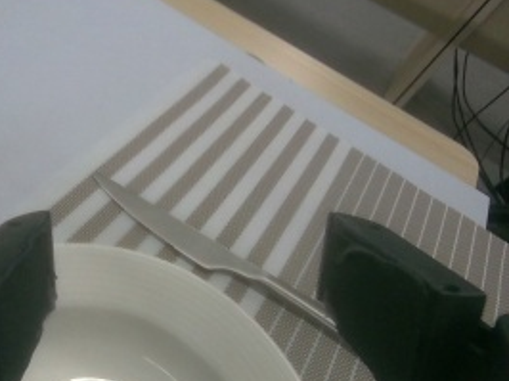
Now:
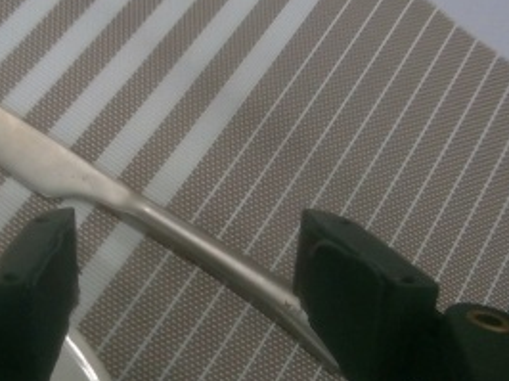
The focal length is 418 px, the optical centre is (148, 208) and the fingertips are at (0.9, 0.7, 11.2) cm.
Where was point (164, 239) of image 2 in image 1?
[279, 298]
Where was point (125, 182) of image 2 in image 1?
[249, 263]
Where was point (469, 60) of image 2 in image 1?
[432, 209]
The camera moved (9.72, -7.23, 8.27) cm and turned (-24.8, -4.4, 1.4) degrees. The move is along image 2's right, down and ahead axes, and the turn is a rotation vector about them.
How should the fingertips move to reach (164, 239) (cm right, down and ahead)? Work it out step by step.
Same point in image 1: (279, 298)
Lens distortion: small
Corrected for the turn = (279, 298) rotated by (24.8, 4.4, -1.4) degrees = (316, 110)
Parallax in x = 316 - 164 = 152 px
Pixels from centre = 316 - 148 = 168 px
Depth = (focal length * move right - pixels from centre * move ahead) / parallax = (418 * 9.72 - 168 * 8.27) / 152 = (4062.96 - 1389.36) / 152 = 2673.6 / 152 = 17.6 cm
Right of the camera = (x - centre x) * depth / focal length = (164 - 148) * 17.6 / 418 = 0.7 cm
Down from the camera = (y - centre y) * depth / focal length = (239 - 208) * 17.6 / 418 = 1.3 cm
Offset = (right, down, depth) - fingertips = (0.7, 1.3, 17.6) - (0.9, 0.7, 11.2) = (-0.2, 0.6, 6.4) cm
Is that point where the fingertips would close? no
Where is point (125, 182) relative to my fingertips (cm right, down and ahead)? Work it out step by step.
Same point in image 1: (249, 263)
Lens distortion: small
Corrected for the turn = (249, 263) rotated by (24.8, 4.4, -1.4) degrees = (288, 74)
Parallax in x = 288 - 125 = 163 px
Pixels from centre = 288 - 148 = 140 px
Depth = (focal length * move right - pixels from centre * move ahead) / parallax = (418 * 9.72 - 140 * 8.27) / 163 = (4062.96 - 1157.8) / 163 = 2905.16 / 163 = 17.8 cm
Right of the camera = (x - centre x) * depth / focal length = (125 - 148) * 17.8 / 418 = -1.0 cm
Down from the camera = (y - centre y) * depth / focal length = (182 - 208) * 17.8 / 418 = -1.1 cm
Offset = (right, down, depth) - fingertips = (-1.0, -1.1, 17.8) - (0.9, 0.7, 11.2) = (-1.9, -1.8, 6.6) cm
Is that point where the fingertips would close? no
